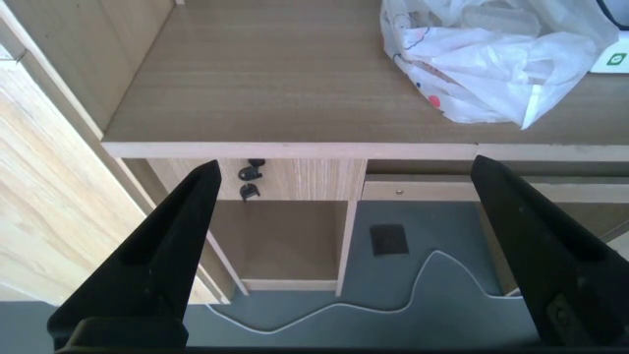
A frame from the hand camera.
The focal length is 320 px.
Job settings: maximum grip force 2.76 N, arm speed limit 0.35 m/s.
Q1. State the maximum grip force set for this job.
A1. The maximum grip force is 2.76 N.

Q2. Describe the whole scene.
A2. Two black gripper fingers frame a wooden desk whose top holds a crumpled white plastic bag on the right. Below the desktop are an open compartment and a grey floor with a pale cable running across it. A light wooden panel stands on the left, and small black items sit near the front edge of the desk.

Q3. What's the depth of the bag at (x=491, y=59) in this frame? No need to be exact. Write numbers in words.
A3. Thirty-three centimetres

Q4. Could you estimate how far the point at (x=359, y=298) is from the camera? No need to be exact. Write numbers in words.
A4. Ninety-six centimetres

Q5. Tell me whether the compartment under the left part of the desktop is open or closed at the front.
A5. It is open at the front.

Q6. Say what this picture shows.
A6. A view down past two black gripper fingers onto a wooden desk with a white plastic bag on top and a grey floor below.

